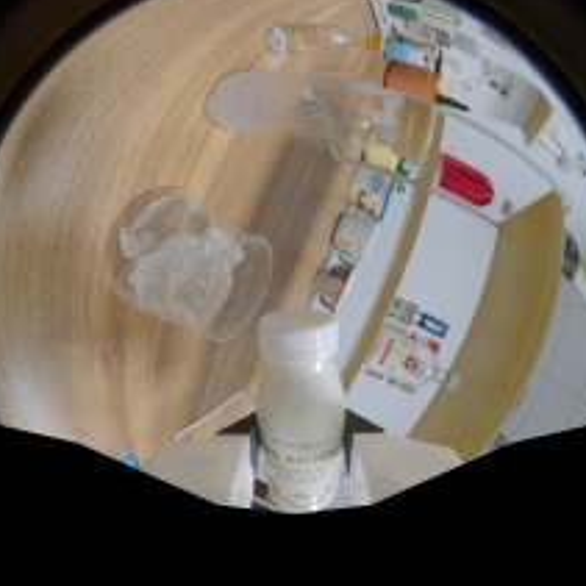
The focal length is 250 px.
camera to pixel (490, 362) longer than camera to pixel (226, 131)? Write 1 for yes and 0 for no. 1
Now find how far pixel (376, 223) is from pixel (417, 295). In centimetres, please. Around 152.2 centimetres
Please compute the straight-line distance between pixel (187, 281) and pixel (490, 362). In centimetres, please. Around 31.4 centimetres
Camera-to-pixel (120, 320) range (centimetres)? Around 14.1 centimetres
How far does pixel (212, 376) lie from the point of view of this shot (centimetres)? Around 31.1 centimetres
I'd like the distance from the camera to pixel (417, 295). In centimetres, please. Around 181.7 centimetres
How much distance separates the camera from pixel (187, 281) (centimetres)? Around 10.8 centimetres
